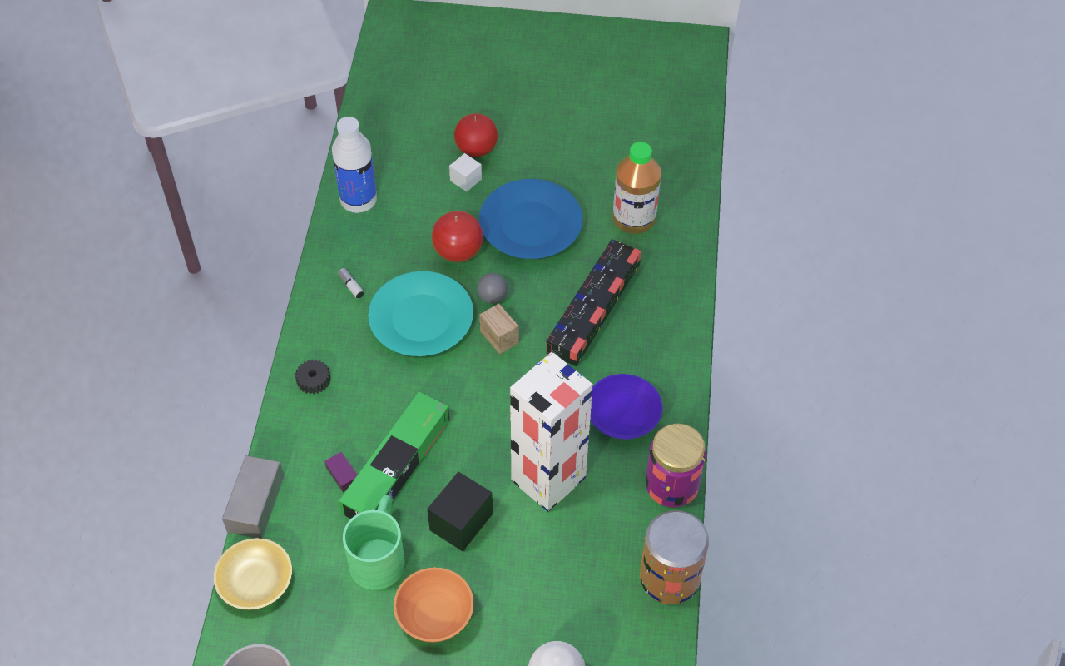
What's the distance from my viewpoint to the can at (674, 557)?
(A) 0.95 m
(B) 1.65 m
(B)

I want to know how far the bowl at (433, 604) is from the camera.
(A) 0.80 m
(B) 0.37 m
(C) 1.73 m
(C)

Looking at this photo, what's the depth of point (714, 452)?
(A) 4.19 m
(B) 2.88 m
(B)

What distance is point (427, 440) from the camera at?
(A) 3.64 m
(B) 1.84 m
(B)

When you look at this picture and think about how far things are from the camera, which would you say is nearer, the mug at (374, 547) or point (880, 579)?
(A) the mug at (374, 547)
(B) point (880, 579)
(A)

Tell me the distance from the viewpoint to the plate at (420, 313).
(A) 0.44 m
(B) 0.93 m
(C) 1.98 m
(C)

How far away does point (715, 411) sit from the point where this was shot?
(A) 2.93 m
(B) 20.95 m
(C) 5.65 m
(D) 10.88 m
(A)

